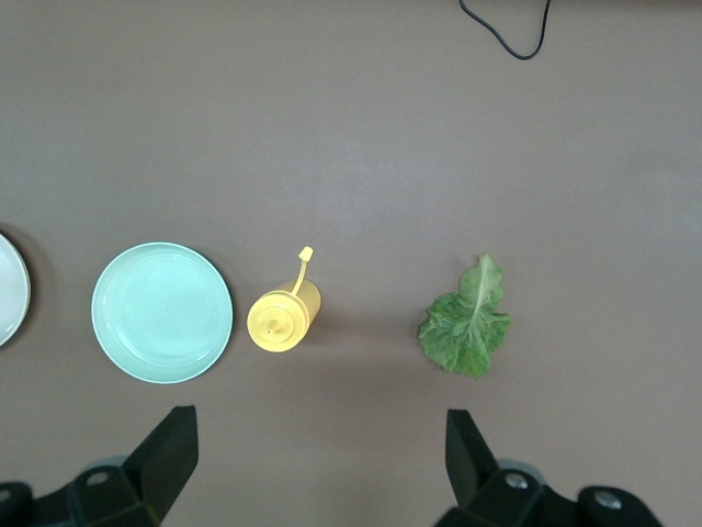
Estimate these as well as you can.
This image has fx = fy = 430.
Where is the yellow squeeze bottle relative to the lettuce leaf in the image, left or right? left
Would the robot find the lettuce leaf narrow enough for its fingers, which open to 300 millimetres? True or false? true
